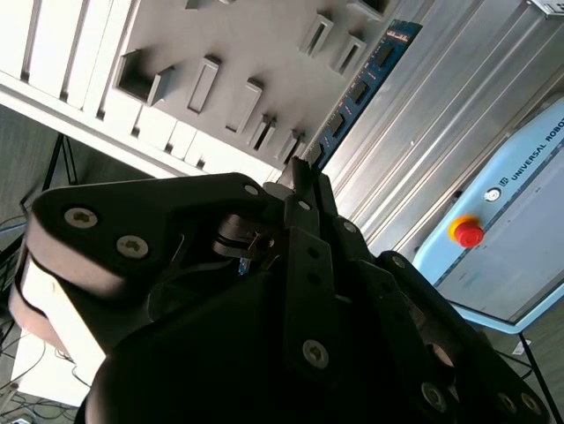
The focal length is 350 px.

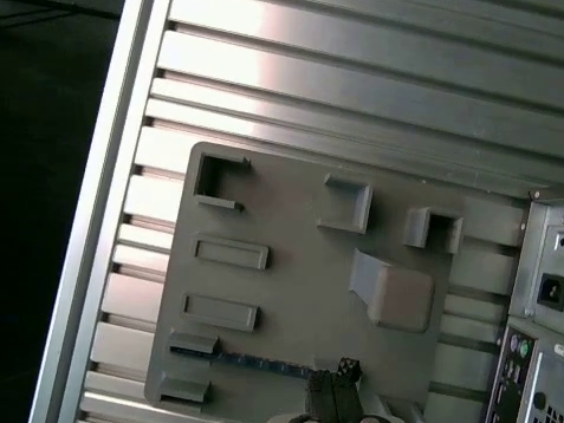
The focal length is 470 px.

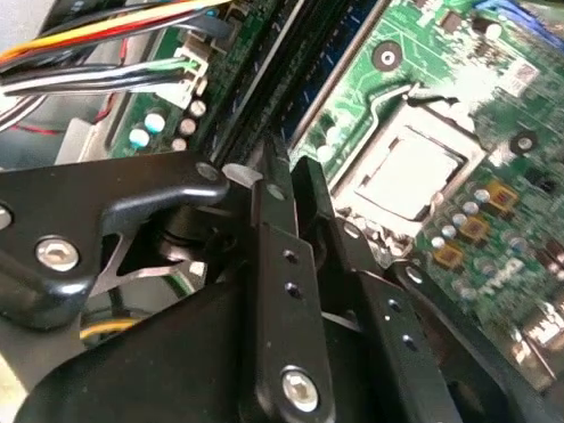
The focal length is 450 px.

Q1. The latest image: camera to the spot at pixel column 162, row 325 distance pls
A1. 75 millimetres

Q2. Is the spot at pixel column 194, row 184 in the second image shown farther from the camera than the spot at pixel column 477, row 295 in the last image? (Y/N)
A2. Y

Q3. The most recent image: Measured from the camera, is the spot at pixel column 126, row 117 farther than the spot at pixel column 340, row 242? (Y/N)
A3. Y

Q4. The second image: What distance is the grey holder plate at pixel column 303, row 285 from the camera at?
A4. 364 millimetres

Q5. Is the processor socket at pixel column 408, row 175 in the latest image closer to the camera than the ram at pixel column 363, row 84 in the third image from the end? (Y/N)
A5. N

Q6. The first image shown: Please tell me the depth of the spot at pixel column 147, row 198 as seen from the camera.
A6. 90 millimetres

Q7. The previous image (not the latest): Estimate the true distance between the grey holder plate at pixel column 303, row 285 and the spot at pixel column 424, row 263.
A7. 97 millimetres

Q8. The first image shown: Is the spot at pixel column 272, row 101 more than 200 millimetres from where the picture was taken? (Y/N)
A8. Y

